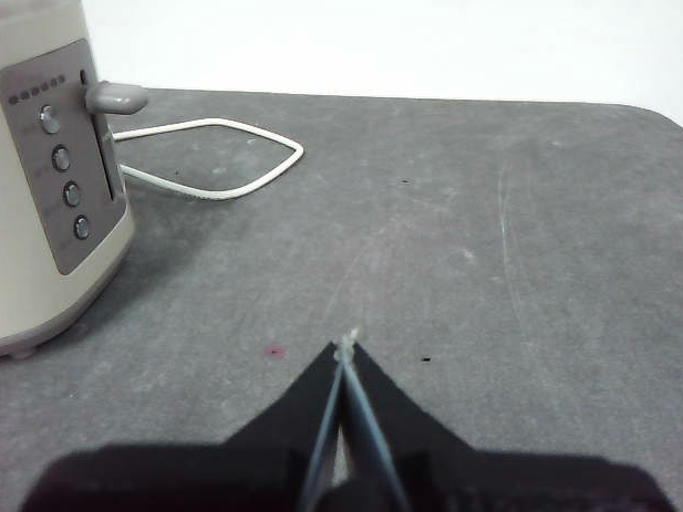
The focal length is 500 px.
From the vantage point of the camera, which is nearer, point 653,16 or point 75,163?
point 75,163

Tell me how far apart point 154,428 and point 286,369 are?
0.235 ft

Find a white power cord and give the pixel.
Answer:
[219,195]

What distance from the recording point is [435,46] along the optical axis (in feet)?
2.18

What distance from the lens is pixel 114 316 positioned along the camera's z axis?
31.3cm

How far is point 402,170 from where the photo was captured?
50.5cm

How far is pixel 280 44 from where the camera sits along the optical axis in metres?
0.68

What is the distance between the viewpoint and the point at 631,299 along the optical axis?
1.109 feet

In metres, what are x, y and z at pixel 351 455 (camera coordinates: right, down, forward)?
(0.002, 0.045, 0.113)

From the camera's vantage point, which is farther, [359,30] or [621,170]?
[359,30]

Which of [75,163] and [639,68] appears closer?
[75,163]

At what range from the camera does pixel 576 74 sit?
0.67m

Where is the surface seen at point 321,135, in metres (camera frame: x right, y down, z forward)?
(-0.023, -0.140, 0.580)

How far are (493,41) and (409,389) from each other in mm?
549

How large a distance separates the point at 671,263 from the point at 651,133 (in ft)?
1.02

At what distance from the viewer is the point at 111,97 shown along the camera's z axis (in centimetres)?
27.4

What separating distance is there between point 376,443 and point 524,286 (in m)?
0.29

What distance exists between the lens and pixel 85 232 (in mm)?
288
